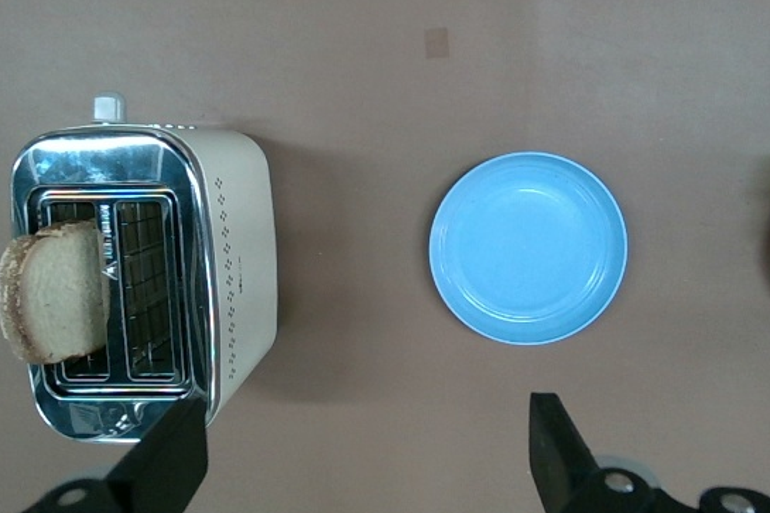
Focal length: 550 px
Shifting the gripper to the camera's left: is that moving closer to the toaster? Yes.
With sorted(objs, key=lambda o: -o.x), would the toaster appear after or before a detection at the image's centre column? After.
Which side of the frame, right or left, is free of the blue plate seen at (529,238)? Left.
